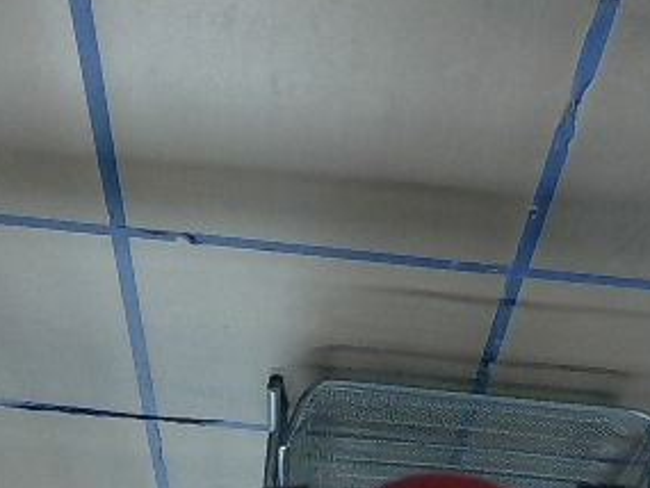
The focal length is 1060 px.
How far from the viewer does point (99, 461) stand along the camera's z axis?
910 mm

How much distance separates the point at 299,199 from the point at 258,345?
0.168 meters

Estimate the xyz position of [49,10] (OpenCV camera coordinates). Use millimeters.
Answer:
(-130, -111, 498)

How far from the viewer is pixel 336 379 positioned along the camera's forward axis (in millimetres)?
741

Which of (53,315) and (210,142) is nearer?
(210,142)

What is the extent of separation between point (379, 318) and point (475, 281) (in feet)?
0.247

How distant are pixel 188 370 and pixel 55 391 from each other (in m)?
0.115

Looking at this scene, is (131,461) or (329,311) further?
(131,461)

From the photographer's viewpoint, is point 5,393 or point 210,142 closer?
point 210,142

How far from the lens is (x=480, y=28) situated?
0.482 metres

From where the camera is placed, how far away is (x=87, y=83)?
0.536m

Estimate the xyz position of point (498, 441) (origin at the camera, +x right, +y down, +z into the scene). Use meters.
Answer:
(0.125, 0.142, 0.773)

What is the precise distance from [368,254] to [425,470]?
233mm

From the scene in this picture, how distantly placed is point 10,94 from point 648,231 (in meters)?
0.355

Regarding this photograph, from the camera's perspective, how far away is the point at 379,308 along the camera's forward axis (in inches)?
26.88

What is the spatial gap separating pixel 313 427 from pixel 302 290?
14.0 centimetres

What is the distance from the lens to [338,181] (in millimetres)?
582

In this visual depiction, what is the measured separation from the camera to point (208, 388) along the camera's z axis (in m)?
0.789

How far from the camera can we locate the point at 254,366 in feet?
2.486

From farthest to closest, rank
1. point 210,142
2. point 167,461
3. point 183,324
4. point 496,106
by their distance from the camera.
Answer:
1. point 167,461
2. point 183,324
3. point 210,142
4. point 496,106

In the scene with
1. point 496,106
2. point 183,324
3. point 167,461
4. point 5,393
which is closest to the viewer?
point 496,106

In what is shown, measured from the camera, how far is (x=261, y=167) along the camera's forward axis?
0.578m

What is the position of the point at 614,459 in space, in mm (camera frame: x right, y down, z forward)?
(211, 156, 777)
